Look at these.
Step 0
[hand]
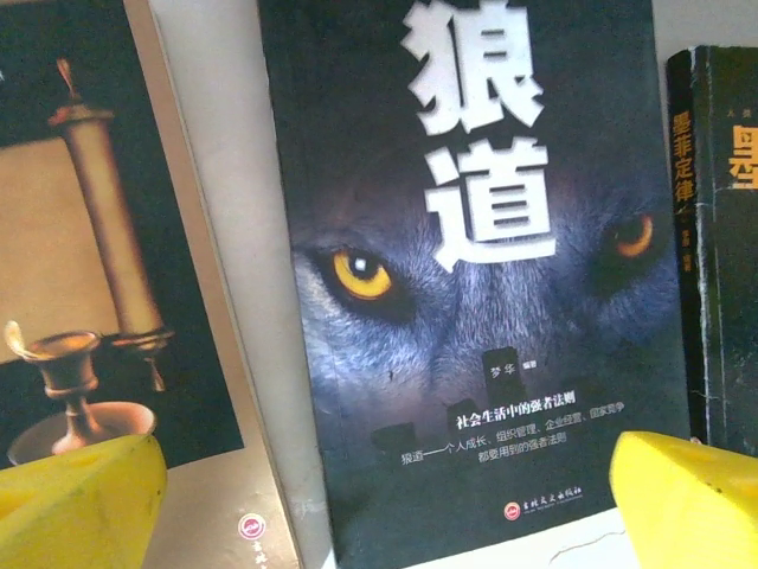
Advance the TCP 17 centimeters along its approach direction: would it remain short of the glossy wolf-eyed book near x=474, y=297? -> No
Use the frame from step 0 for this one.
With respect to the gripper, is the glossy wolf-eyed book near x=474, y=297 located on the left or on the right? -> right
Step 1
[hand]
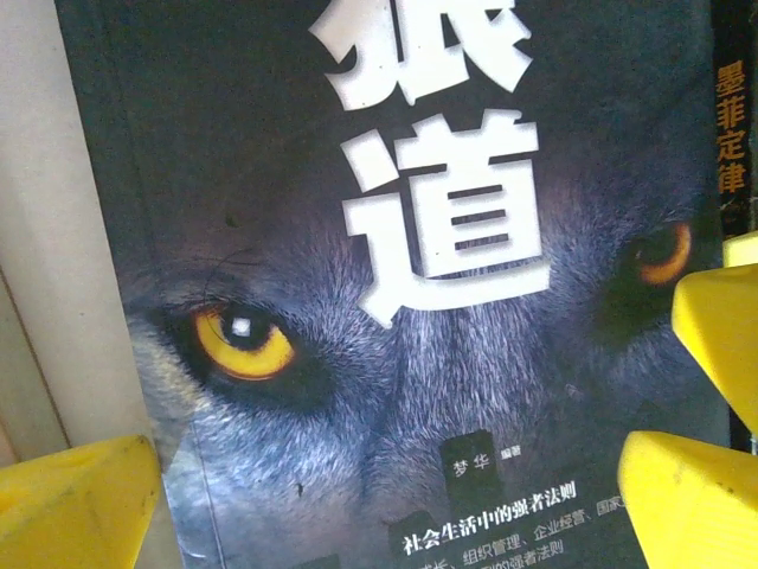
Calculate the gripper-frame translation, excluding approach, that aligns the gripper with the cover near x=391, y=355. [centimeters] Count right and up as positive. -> [+0.1, +1.1]
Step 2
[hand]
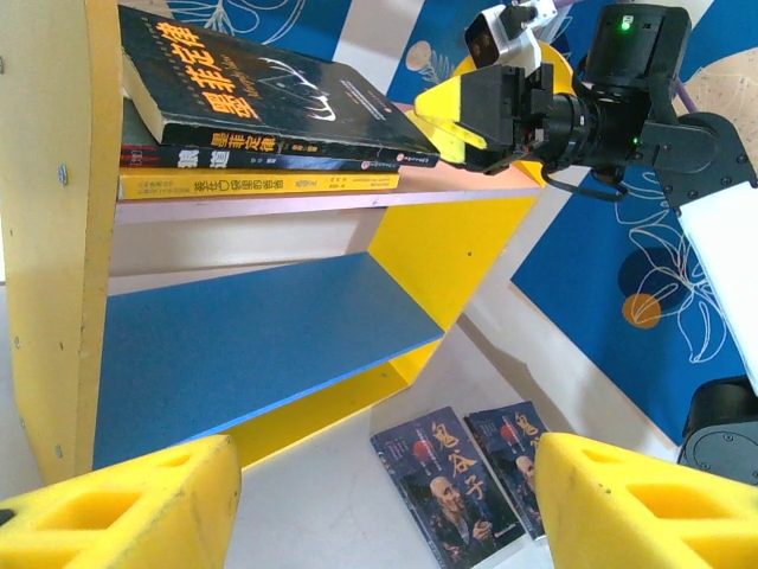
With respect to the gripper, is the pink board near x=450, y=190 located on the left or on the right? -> right
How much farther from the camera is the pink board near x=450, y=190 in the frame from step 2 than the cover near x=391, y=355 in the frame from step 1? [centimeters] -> 32.4
